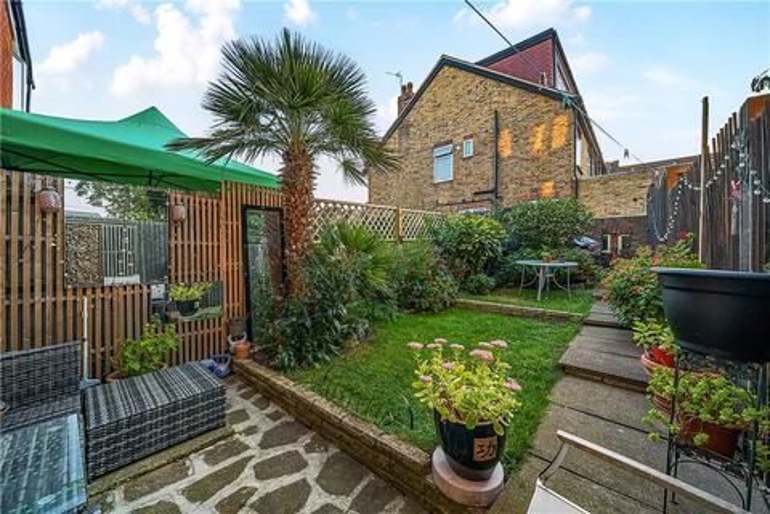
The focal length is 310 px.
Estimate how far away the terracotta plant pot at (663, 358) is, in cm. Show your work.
Opposite edges: (648, 350), (674, 361)
Physical size ~ 22.4 cm
Size in pixels = sqrt((674 - 648)**2 + (361 - 350)**2) = 28 px
Depth = focal length * physical size / size in pixels = 310 * 22.4 / 28 = 248.0 cm
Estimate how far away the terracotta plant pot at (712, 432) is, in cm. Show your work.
Opposite edges: (677, 434), (736, 449)
Physical size ~ 31.6 cm
Size in pixels = sqrt((736 - 677)**2 + (449 - 434)**2) = 61 px
Depth = focal length * physical size / size in pixels = 310 * 31.6 / 61 = 160.6 cm
